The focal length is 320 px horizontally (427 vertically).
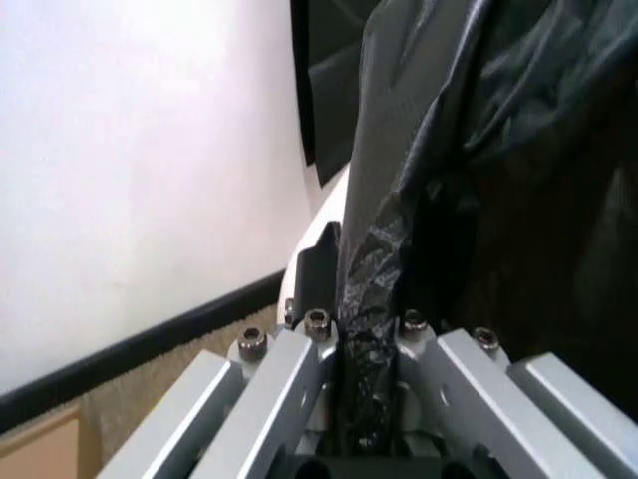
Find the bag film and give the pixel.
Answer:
(371,300)

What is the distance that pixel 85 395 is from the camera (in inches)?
18.44

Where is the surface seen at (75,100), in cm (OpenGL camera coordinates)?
(-22.4, 9.9, -29.8)

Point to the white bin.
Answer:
(321, 225)

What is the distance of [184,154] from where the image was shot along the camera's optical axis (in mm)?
369

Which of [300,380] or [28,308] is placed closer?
[300,380]

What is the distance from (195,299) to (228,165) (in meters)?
0.18

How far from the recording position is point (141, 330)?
0.47 meters

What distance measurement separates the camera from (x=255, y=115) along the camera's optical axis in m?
0.38

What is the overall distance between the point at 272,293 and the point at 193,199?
7.59 inches

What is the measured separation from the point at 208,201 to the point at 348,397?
1.182 feet

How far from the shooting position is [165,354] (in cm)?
50.2

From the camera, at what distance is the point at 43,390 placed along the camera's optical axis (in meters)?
0.44

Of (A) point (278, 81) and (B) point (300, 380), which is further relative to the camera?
(A) point (278, 81)

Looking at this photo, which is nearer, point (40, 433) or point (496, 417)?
point (496, 417)

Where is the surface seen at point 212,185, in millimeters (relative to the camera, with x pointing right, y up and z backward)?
(-129, 53, -404)

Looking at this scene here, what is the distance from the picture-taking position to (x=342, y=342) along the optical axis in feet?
0.30

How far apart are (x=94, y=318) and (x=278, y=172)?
287 mm

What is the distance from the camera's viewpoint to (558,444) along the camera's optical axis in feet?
0.19
